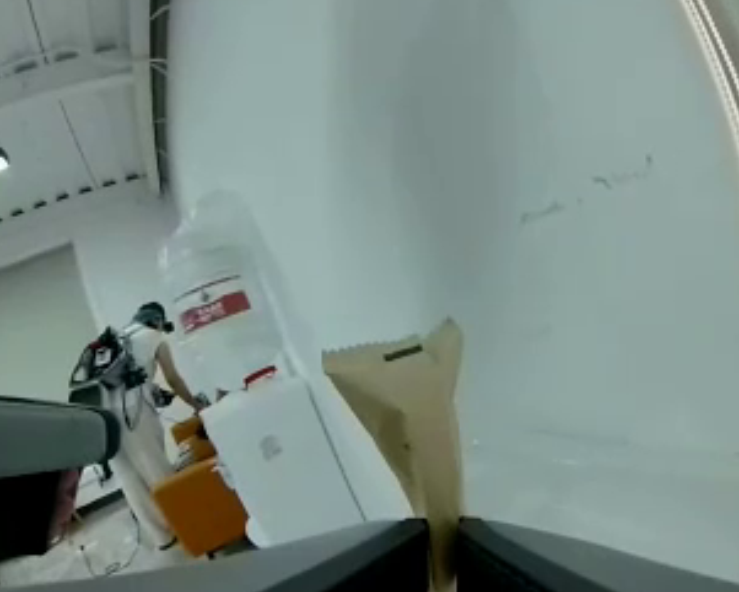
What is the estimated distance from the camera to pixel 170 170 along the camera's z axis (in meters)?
3.013

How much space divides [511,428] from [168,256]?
1.019 meters

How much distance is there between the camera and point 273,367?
105.9cm

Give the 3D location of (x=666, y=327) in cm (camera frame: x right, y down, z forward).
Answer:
(19.3, 1.7, 19.4)

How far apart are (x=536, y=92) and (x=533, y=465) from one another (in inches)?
12.74

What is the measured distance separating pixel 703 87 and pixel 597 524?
0.326 meters

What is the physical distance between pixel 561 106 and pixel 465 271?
173mm

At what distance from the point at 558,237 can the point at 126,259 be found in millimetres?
4279

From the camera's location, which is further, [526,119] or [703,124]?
[526,119]

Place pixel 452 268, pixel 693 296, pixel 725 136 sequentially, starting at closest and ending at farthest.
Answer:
pixel 725 136, pixel 693 296, pixel 452 268

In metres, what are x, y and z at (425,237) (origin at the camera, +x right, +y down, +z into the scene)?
(0.059, -0.064, 0.393)

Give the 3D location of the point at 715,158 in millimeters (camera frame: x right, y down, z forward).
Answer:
(185, -84, 147)

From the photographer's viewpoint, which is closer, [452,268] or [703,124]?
[703,124]

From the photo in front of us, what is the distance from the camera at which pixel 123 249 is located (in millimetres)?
3613

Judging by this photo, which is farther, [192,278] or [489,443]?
[192,278]

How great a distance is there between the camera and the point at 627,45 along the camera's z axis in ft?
0.562

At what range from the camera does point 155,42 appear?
6.059ft

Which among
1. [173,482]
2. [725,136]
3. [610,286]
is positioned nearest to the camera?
[725,136]

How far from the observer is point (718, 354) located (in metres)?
0.166

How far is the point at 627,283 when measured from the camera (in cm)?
21.3

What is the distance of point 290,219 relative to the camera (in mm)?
750

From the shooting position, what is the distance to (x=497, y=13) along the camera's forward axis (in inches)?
9.49

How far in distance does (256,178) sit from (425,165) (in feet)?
2.063
